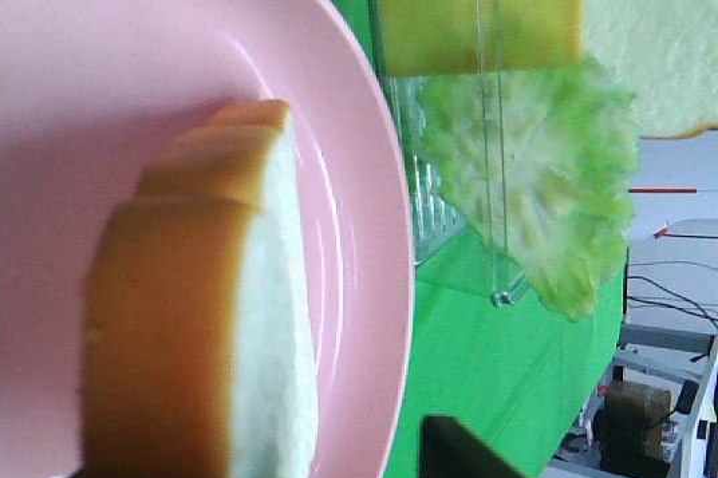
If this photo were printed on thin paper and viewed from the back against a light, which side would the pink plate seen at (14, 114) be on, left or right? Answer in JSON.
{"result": "right"}
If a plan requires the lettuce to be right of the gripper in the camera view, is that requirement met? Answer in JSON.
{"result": "yes"}
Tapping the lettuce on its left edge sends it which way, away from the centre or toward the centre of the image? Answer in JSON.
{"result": "away from the centre"}
